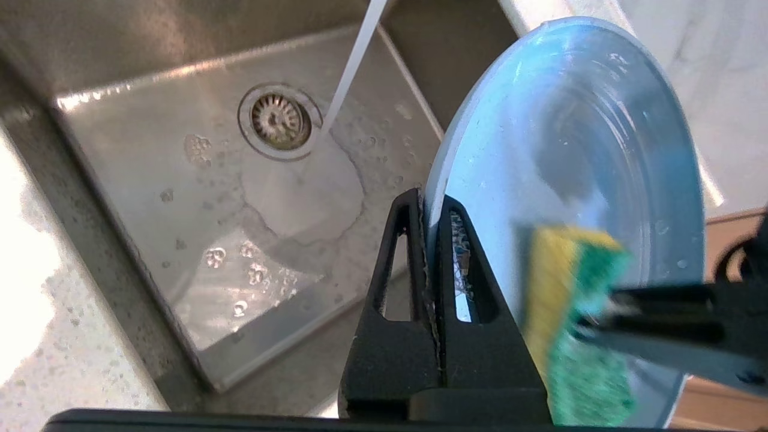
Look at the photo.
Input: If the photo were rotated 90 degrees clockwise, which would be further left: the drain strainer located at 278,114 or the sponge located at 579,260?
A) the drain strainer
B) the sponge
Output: B
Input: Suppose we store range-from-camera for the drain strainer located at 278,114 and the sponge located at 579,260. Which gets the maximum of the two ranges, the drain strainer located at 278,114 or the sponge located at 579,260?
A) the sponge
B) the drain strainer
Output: B
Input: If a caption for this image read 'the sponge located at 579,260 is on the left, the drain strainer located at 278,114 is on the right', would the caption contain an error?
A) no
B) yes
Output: B
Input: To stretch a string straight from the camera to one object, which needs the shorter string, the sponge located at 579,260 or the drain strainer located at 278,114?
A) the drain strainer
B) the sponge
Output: B
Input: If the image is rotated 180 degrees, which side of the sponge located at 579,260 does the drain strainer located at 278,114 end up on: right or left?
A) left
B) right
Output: B
